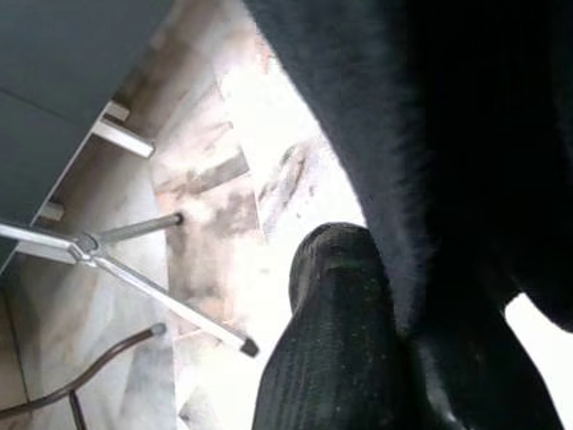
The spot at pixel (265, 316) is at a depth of 1.05 metres.
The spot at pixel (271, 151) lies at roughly 1.19 metres from the camera.
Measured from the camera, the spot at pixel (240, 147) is 1.27 metres away.
